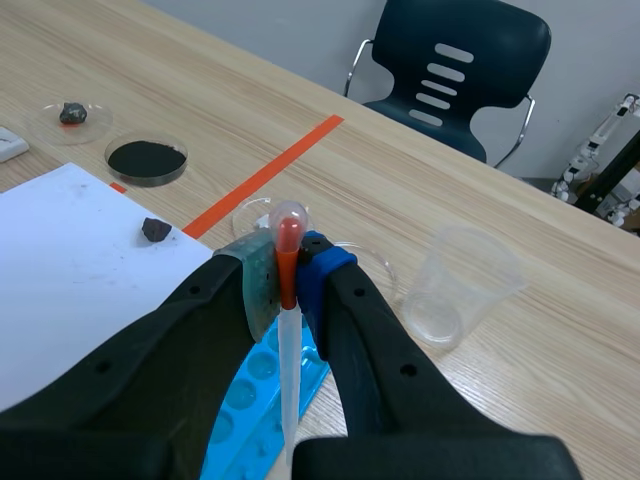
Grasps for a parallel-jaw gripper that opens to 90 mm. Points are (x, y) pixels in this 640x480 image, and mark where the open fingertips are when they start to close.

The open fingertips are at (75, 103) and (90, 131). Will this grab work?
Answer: Yes

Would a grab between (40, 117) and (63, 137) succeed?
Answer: No

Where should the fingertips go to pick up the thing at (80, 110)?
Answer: [[52, 127], [89, 109]]

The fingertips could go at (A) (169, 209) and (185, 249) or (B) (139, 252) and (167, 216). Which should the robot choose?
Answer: B

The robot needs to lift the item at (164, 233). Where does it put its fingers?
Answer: [[131, 238], [182, 230]]

